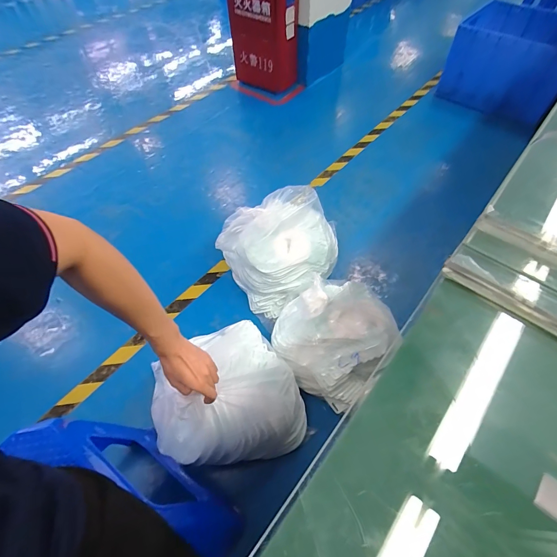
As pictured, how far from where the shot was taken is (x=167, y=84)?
6.999 ft

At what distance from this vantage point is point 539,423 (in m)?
0.836

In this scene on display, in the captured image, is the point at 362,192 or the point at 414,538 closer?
the point at 414,538

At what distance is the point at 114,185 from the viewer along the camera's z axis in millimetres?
1455

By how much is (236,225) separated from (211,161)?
753mm

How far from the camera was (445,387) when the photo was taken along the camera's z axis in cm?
104.1

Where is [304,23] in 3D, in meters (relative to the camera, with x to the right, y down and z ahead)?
(0.138, -1.352, 1.710)

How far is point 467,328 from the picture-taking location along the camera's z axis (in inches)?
43.43

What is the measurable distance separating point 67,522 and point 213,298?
2.802 ft

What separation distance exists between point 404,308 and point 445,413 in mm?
345

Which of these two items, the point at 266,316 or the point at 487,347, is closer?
the point at 266,316

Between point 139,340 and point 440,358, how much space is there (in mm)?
1004

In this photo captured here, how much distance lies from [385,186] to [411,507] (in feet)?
4.061

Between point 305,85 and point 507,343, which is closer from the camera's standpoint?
point 507,343

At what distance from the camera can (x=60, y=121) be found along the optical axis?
1.825 meters

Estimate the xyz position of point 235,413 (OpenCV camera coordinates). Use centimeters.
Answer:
(-8.7, 27.5, 65.8)

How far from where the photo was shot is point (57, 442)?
1.539 ft

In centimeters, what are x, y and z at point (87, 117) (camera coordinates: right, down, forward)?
(-105.6, -89.2, 178.0)

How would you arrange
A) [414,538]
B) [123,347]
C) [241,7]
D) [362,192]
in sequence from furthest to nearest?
[241,7] > [362,192] > [123,347] > [414,538]

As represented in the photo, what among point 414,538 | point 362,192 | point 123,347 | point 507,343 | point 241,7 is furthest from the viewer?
point 241,7

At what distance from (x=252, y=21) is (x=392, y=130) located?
938 mm

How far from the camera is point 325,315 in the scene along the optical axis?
0.891 m

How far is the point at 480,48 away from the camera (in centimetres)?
161.3
